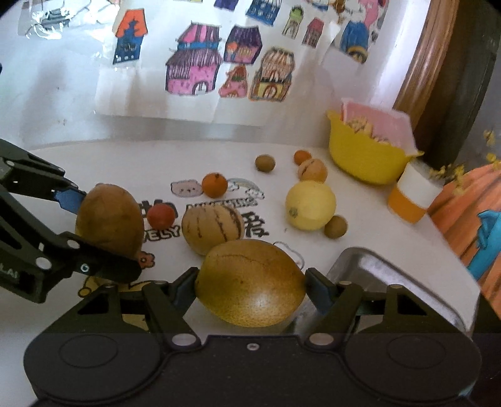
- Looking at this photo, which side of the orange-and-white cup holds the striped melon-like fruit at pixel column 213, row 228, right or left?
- Left.
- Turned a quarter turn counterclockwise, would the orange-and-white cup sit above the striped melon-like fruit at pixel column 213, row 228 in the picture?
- Yes.
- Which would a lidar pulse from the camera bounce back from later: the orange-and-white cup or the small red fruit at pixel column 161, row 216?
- The orange-and-white cup.
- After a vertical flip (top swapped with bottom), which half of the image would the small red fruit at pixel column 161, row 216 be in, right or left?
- Left.
